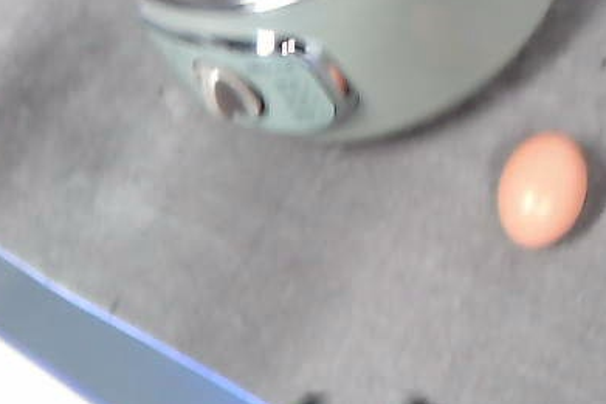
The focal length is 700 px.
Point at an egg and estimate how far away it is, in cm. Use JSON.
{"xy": [543, 180], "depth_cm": 34.2}
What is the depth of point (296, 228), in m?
0.425
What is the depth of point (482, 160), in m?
0.397
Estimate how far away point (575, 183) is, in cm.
34.1
